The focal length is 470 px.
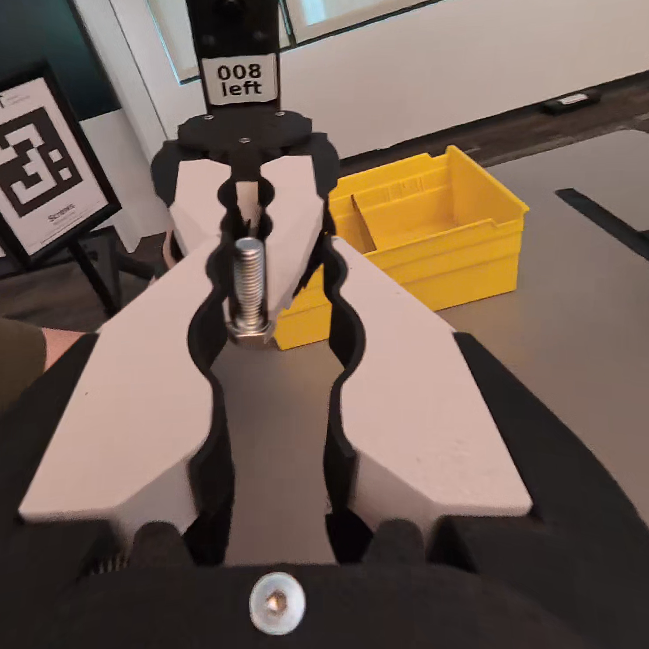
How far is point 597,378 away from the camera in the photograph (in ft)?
1.377

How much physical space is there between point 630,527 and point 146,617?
60 millimetres

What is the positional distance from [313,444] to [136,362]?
0.362m

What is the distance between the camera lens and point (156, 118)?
252.2 cm

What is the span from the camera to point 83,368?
8.2cm

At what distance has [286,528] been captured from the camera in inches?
14.87

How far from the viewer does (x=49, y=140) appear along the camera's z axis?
2.618 ft

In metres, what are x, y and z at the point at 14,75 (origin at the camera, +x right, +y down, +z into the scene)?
(-0.537, -0.429, 0.722)

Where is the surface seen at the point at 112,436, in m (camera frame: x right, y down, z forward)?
(-0.033, 0.017, 0.072)

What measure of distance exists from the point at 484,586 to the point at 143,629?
0.119 ft

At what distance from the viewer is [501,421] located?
0.079 metres

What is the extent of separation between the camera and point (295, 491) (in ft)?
1.311

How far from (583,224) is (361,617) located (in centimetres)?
63.7

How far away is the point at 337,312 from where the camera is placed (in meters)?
0.104

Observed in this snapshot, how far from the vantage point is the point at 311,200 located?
0.641 feet

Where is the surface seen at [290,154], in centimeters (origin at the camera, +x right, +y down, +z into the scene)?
(-1.9, -8.6, 22.8)
